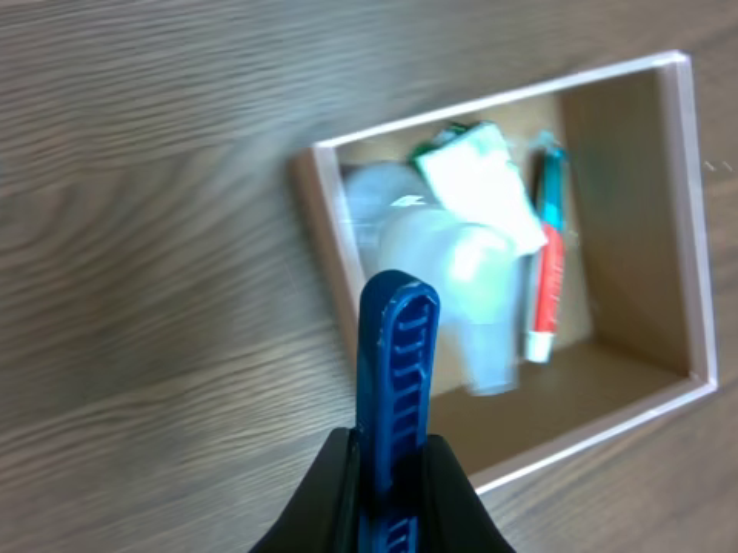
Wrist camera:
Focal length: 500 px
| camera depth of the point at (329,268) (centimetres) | 31.8 |
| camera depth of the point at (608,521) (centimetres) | 41.8 |
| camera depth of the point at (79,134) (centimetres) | 27.4 |
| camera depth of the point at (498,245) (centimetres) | 31.7 |
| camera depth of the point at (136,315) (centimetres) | 29.6 |
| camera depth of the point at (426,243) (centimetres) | 30.8 |
